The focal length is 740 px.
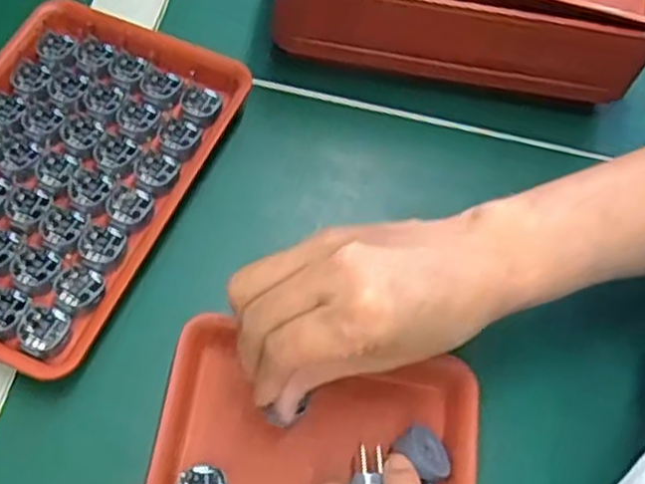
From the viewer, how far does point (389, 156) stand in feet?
1.569

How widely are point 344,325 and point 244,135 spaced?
8.26 inches

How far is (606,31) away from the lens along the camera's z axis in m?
0.460

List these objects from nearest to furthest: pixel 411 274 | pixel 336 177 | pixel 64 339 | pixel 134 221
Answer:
1. pixel 411 274
2. pixel 64 339
3. pixel 134 221
4. pixel 336 177

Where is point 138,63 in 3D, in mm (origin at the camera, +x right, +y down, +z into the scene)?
(-121, -117, 479)

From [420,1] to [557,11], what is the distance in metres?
0.080

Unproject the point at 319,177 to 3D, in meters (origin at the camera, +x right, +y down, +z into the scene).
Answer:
(-0.003, -0.040, 0.469)

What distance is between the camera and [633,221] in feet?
1.198

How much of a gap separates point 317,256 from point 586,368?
0.178 meters

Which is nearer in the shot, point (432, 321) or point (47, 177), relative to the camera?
point (432, 321)

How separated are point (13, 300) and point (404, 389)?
21.9 cm

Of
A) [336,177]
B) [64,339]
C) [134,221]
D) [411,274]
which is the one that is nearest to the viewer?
[411,274]

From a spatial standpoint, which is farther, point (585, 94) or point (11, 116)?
point (585, 94)

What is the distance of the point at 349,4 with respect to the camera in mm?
459

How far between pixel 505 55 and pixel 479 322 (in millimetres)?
213

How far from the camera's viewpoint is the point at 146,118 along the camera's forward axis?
0.458 meters

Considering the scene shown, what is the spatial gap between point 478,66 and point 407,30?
0.054 meters

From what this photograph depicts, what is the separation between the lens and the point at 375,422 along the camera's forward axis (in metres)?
0.394

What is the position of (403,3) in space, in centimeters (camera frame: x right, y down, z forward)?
(4.7, -14.2, 45.5)

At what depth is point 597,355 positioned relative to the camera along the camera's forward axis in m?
0.413

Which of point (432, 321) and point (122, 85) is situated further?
point (122, 85)

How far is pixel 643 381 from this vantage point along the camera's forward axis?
41.1cm

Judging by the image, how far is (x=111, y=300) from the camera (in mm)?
397
